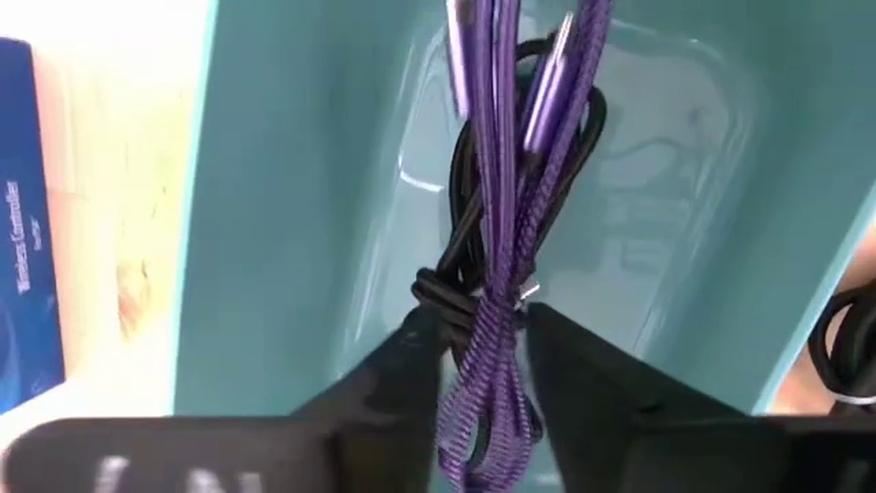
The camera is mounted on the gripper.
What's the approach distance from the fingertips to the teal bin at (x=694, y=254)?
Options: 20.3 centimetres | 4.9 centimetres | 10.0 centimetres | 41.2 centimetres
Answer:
4.9 centimetres
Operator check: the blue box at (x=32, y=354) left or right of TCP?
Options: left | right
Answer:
left
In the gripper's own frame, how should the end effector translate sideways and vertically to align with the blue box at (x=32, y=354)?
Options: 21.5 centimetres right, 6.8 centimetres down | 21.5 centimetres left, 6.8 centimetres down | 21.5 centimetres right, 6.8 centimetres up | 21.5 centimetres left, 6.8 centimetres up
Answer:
21.5 centimetres left, 6.8 centimetres down
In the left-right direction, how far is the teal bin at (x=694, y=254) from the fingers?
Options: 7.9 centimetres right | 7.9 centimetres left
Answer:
7.9 centimetres right
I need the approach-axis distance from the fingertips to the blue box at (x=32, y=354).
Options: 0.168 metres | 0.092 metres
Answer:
0.092 metres
